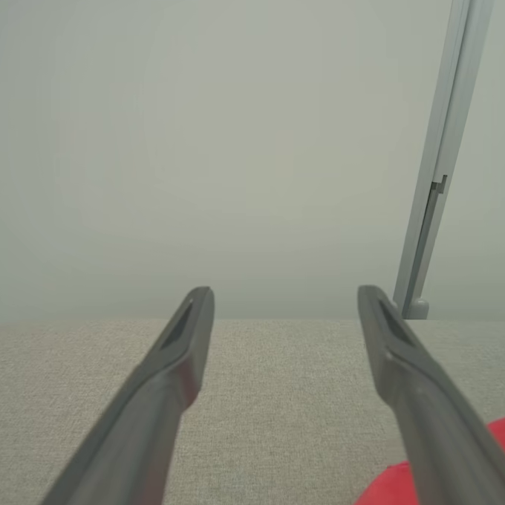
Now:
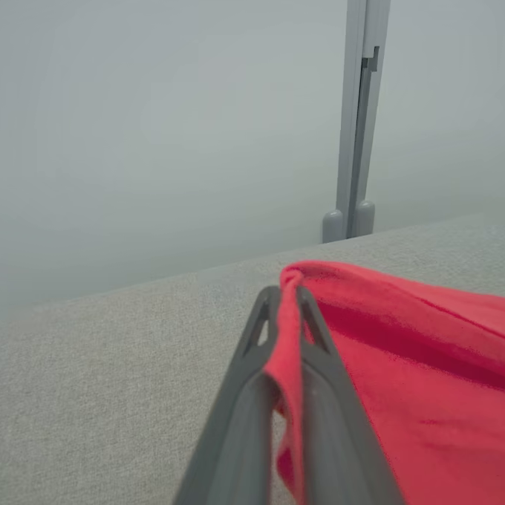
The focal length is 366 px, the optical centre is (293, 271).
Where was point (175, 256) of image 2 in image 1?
[247, 313]
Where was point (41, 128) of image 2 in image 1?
[180, 195]
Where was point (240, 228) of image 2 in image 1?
[307, 300]
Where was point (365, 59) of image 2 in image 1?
[434, 183]
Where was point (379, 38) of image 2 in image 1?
[448, 169]
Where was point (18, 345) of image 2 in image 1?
[140, 337]
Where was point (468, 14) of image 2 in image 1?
out of view
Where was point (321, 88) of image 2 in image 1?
[395, 200]
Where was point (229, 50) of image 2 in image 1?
[329, 163]
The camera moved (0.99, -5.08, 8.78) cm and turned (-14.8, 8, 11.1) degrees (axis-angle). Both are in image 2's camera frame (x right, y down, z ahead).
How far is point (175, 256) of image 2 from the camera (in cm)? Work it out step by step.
Match in image 1: (247, 313)
Lens distortion: small
With the camera's turn undone = (247, 313) rotated by (14.8, -8, -11.1) degrees = (194, 232)
Disparity in y = 232 − 256 = -24 px
Pixels from centre = 232 − 271 = -39 px
Depth = (focal length × move down − pixels from centre × move ahead) / disparity = (366 × (-5.08) − (-39) × 8.78) / (-24) = (-1859.28 − (-342.42)) / (-24) = -1516.86 / (-24) = 63.2 cm
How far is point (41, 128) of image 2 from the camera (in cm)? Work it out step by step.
Match in image 1: (180, 195)
Lens distortion: too large to triangulate
Depth ≈ 46.3 cm
